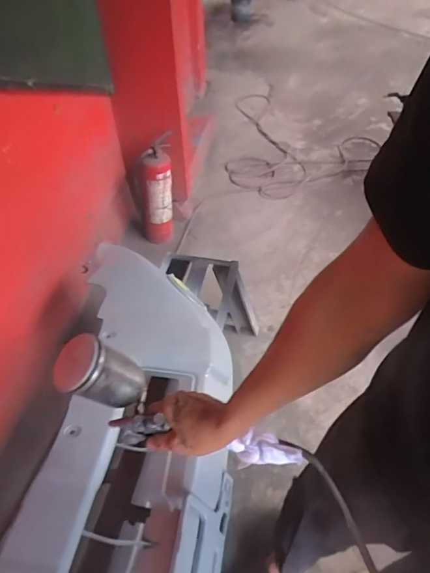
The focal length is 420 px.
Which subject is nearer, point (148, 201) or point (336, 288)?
point (336, 288)

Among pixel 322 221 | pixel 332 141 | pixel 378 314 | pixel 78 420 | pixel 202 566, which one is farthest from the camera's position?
pixel 332 141

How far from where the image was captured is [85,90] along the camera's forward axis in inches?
56.65

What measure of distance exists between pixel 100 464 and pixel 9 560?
0.602 ft

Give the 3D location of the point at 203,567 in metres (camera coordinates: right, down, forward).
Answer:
(-0.019, 0.465, 0.687)

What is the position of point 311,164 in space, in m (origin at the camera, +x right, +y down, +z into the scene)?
(0.566, -0.719, 2.449)

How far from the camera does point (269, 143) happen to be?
2.58 meters

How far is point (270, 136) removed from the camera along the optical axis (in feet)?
8.68

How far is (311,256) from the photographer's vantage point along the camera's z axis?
1965mm

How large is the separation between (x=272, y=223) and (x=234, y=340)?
2.461 feet

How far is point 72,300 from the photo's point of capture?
4.853ft

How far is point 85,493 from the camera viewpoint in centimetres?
70.4

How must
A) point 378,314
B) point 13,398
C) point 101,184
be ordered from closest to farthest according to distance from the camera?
1. point 378,314
2. point 13,398
3. point 101,184

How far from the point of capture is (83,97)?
4.743 feet

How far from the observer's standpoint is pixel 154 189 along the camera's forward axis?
1724 mm

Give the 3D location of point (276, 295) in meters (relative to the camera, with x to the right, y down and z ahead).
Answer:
(0.272, 0.042, 1.838)

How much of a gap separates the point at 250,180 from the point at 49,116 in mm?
1250

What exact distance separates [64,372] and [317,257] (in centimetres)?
161.8

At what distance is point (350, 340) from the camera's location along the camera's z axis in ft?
1.32

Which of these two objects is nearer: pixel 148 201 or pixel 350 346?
pixel 350 346

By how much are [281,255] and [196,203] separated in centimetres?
51.2

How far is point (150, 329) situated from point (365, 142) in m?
2.21
